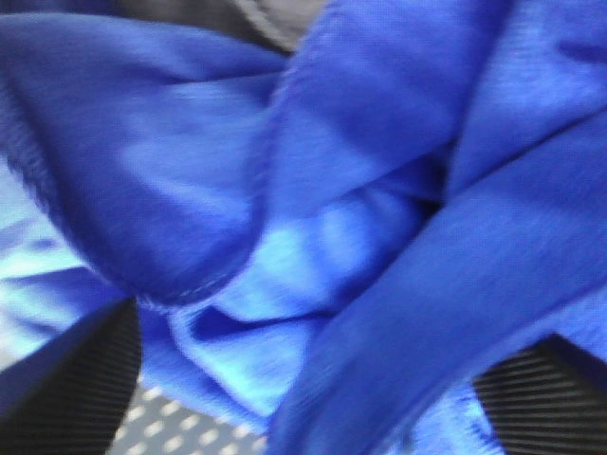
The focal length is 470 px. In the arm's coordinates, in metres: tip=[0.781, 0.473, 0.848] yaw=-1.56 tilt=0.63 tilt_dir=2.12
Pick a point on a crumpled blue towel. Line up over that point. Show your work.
Crumpled blue towel: at (191, 171)
Spot straight below the gripper: (357, 255)
Gap right in the picture: about -0.048 m
Gap up in the picture: about 0.023 m
Picture right, in the arm's axes = (cos(yaw), sin(yaw)) = (cos(-1.56), sin(-1.56)) = (0.011, -1.000)
Picture up, in the arm's axes = (-sin(yaw), cos(yaw)) = (1.000, 0.011)
Move = gap right * picture right + gap up * picture up = -0.048 * (0.011, -1.000) + 0.023 * (1.000, 0.011) = (0.022, 0.048) m
Goal = tip + move = (0.781, 0.473) + (0.022, 0.048) = (0.803, 0.521) m
Distance to move = sqrt(0.022^2 + 0.048^2) = 0.053 m
Already lined up (within 0.02 m)? 0.053 >= 0.02, so no
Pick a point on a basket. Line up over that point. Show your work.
Basket: at (172, 431)
Spot straight below the gripper: (357, 255)
Gap right in the picture: about -0.055 m
Gap up in the picture: about -0.097 m
Picture right, in the arm's axes = (cos(yaw), sin(yaw)) = (cos(-1.56), sin(-1.56)) = (0.011, -1.000)
Picture up, in the arm's axes = (-sin(yaw), cos(yaw)) = (1.000, 0.011)
Move = gap right * picture right + gap up * picture up = -0.055 * (0.011, -1.000) + (-0.097) * (1.000, 0.011) = (-0.098, 0.054) m
Goal = tip + move = (0.781, 0.473) + (-0.098, 0.054) = (0.683, 0.527) m
Distance to move = sqrt((-0.098)^2 + 0.054^2) = 0.112 m
Already lined up (within 0.02 m)? 0.112 >= 0.02, so no
